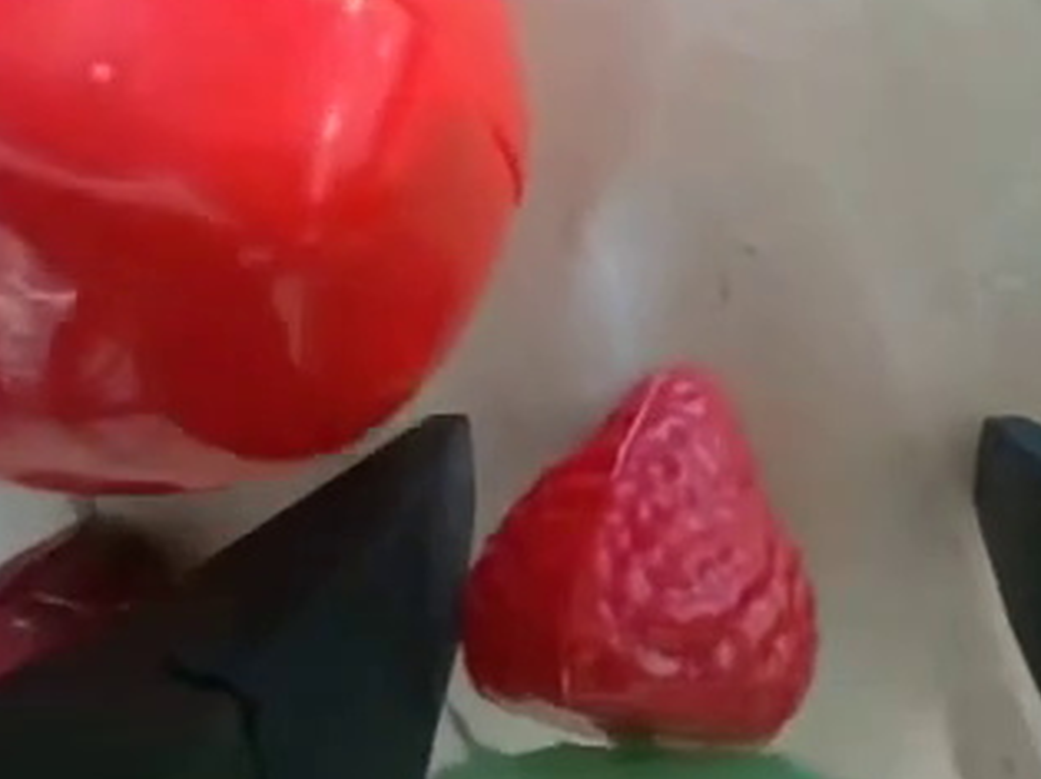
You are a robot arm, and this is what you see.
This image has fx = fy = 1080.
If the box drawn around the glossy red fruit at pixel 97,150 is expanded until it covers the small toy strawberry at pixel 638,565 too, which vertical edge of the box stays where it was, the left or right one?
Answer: left
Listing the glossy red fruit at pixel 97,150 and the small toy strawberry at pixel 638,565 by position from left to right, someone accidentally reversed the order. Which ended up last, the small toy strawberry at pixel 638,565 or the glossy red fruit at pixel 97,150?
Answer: the glossy red fruit
